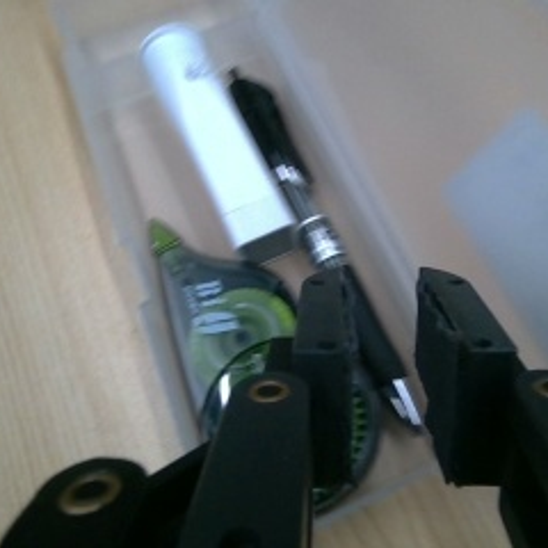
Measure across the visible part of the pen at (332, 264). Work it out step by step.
Physical size ~ 12.8 cm
Opposite edges: (243, 78), (410, 426)
Size in the image = sqrt((410 - 243)**2 + (426 - 78)**2) = 386 px
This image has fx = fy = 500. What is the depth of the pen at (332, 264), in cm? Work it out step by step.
Depth = focal length * physical size / size in the image = 500 * 12.8 / 386 = 16.6 cm
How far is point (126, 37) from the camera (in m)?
0.209
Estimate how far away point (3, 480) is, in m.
0.141
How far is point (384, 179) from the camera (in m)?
0.180
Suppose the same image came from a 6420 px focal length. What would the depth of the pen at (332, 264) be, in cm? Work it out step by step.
Depth = focal length * physical size / size in the image = 6420 * 12.8 / 386 = 212.9 cm
